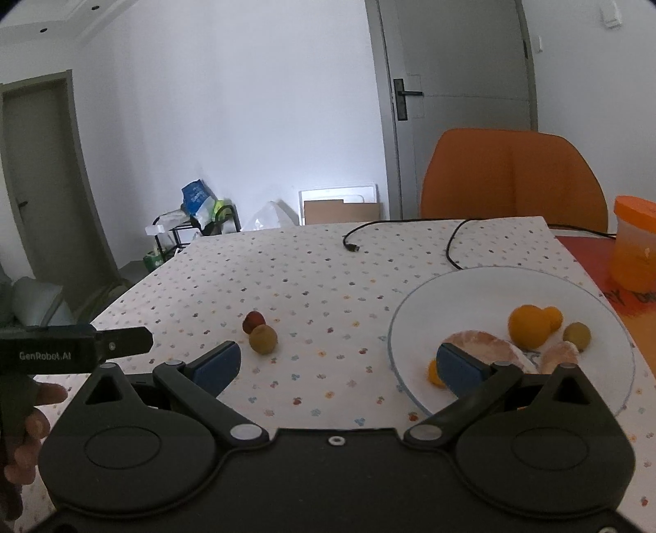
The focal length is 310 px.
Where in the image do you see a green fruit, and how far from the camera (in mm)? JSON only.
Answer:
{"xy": [577, 335], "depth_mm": 195}

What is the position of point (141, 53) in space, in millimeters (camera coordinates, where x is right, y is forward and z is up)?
(-1432, 1452, 1594)

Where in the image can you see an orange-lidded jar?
(635, 246)

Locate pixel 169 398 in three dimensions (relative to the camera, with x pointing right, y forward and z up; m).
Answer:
(-0.047, 0.072, -0.035)

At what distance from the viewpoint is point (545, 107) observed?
1.126 meters

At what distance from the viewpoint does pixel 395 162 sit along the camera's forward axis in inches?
62.22

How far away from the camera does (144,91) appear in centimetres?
159.9

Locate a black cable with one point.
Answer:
[353,246]

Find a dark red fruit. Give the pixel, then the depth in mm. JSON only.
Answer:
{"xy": [253, 320], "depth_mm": 298}

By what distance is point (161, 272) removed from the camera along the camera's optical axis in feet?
1.592

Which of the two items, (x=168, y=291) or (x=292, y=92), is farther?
(x=292, y=92)

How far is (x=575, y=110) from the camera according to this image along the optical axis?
0.861m

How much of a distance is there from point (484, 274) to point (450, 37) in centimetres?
157.7

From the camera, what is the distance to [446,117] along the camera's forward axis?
1397mm

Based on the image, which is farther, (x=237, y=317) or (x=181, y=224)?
(x=181, y=224)

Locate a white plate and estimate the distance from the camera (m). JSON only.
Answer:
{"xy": [491, 291], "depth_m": 0.275}

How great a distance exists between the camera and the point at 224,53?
1.422 meters

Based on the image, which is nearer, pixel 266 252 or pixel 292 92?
pixel 266 252

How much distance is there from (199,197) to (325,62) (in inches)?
43.98

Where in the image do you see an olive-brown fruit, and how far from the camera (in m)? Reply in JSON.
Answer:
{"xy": [263, 339], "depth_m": 0.271}

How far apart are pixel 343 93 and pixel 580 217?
136.1 centimetres

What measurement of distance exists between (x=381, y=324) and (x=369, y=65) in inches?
61.84

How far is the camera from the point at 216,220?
1756 mm
